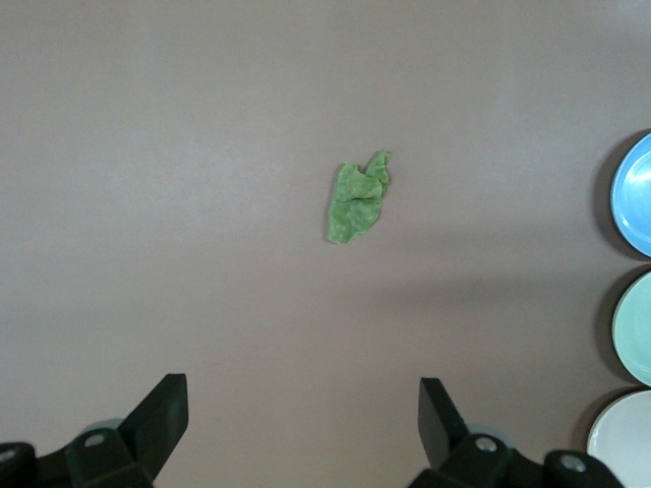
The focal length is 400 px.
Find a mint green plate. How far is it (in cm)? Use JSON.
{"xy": [632, 322], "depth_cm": 59.1}
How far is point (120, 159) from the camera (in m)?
0.576
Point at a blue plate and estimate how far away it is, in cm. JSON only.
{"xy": [632, 183], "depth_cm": 56.8}
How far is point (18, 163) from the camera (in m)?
0.577
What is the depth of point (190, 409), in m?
0.620
